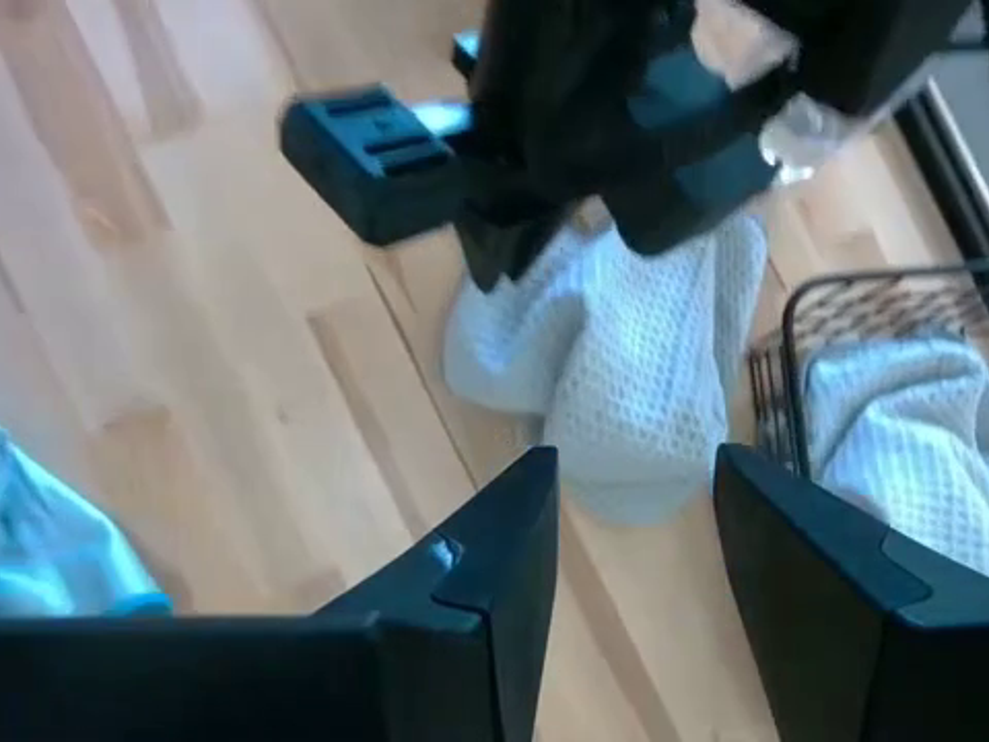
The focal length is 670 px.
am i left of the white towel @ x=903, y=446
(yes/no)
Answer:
Yes.
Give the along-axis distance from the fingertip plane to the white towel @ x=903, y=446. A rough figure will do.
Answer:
0.23 metres.
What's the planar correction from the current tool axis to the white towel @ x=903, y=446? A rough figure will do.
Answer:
Right: 0.16 metres and down: 0.11 metres.
